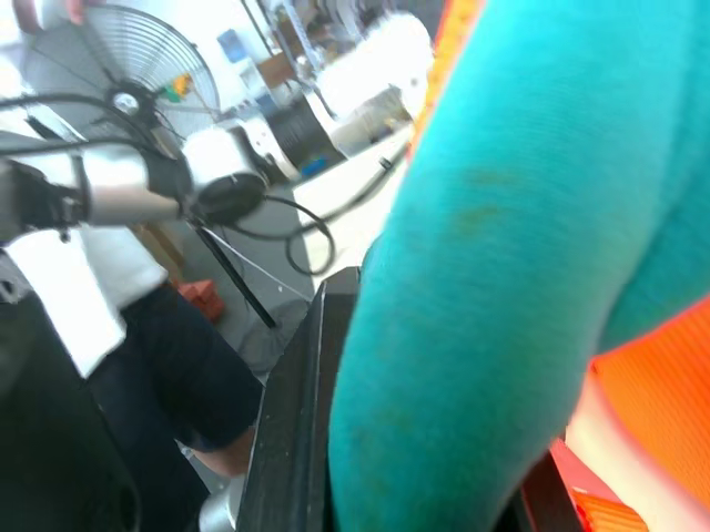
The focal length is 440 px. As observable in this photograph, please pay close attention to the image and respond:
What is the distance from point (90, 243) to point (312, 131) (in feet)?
1.581

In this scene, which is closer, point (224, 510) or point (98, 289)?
point (224, 510)

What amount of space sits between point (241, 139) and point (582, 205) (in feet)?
1.014

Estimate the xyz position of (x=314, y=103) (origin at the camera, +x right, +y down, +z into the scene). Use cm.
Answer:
(-2.4, -11.5, 30.9)

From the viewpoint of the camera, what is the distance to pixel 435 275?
6.0 centimetres

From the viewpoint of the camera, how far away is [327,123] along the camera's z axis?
0.312m

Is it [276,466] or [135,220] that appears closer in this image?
[276,466]

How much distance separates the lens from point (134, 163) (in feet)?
1.105

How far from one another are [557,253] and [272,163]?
11.72 inches

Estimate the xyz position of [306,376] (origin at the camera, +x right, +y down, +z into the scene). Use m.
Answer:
(-0.006, 0.017, 0.067)

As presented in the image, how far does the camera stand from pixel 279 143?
326mm

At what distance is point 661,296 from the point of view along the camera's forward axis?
2.53 inches

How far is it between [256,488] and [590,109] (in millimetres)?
67

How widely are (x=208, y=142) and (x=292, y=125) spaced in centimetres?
6.9

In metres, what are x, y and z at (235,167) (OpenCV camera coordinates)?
(-0.084, -0.073, 0.326)

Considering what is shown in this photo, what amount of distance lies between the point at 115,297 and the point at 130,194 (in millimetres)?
388

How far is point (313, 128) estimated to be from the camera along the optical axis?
12.45 inches

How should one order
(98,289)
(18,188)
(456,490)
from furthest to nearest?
(98,289)
(18,188)
(456,490)

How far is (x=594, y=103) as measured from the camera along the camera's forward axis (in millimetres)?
58

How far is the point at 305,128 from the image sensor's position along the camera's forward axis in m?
0.318

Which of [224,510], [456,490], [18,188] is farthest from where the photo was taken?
[224,510]

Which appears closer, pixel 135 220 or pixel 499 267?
pixel 499 267

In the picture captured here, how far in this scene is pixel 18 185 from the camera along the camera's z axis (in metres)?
0.281
